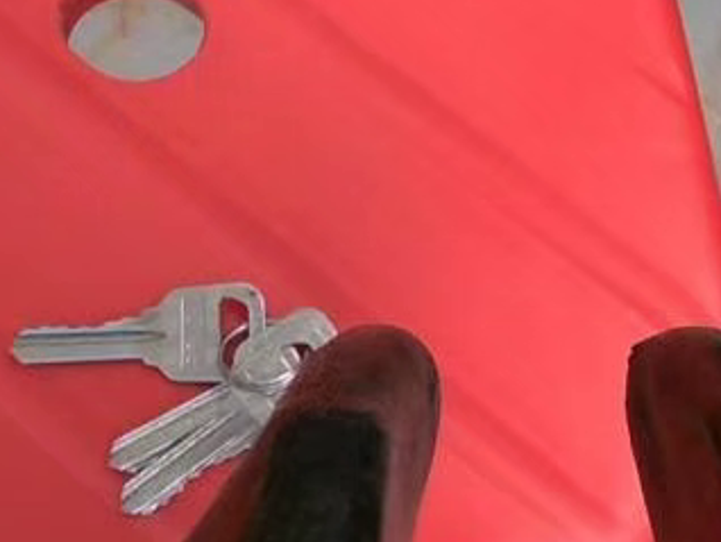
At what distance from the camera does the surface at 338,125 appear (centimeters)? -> 20.4
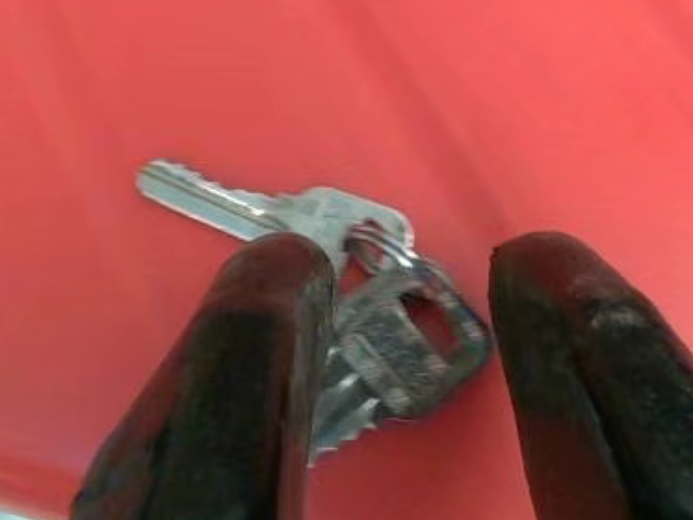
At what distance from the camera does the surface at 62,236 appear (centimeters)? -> 11.8
